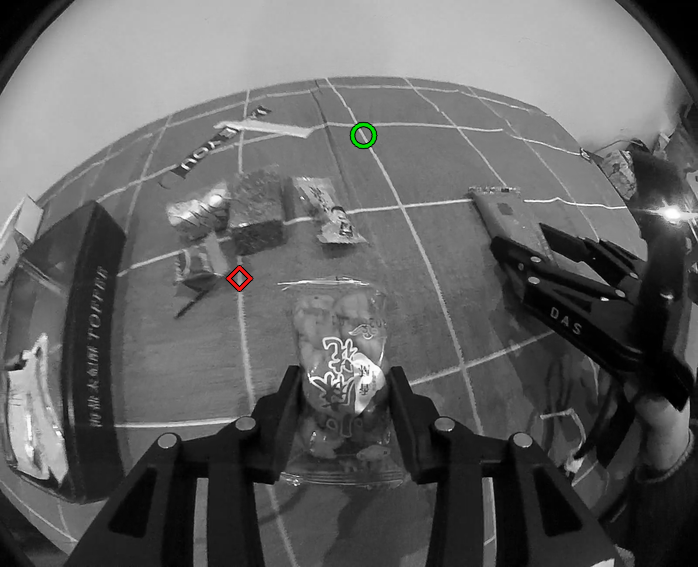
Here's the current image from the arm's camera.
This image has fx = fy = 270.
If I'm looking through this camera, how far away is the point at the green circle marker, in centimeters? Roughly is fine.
23 cm
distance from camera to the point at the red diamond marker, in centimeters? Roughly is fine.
17 cm
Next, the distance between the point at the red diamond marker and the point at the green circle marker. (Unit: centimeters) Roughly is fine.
19 cm
